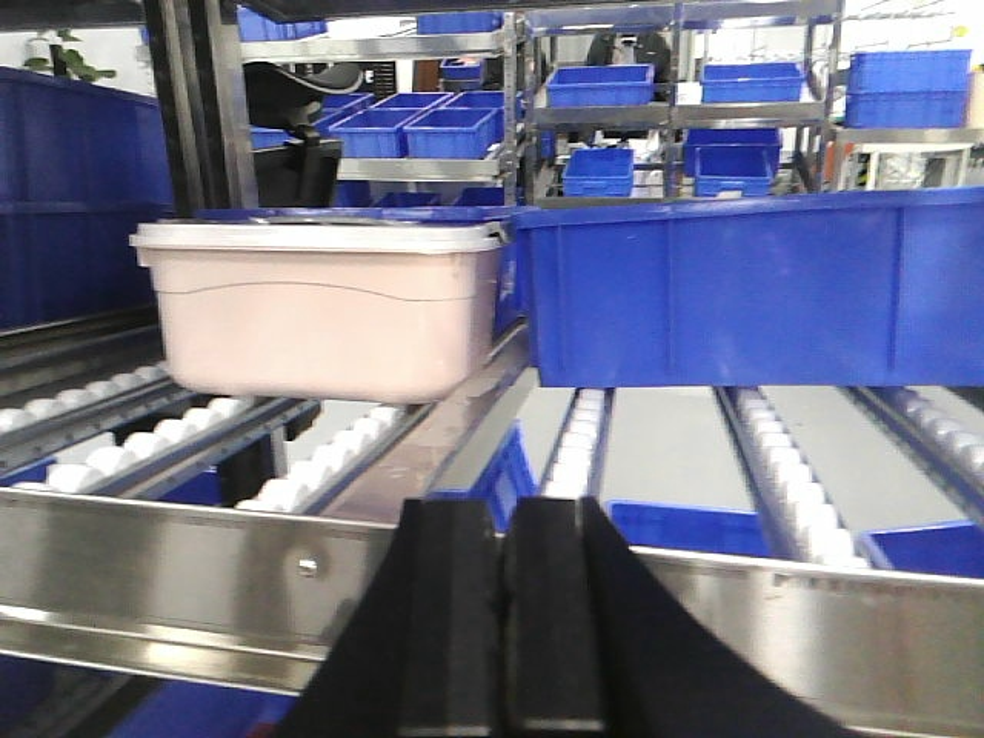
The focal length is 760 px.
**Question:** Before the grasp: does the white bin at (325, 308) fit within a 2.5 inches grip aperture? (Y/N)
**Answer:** N

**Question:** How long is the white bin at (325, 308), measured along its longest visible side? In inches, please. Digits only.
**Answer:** 11.6

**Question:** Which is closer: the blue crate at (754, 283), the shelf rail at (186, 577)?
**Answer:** shelf rail

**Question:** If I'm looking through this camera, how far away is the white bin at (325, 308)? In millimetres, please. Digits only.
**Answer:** 644

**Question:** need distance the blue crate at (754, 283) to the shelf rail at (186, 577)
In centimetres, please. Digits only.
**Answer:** 50.4

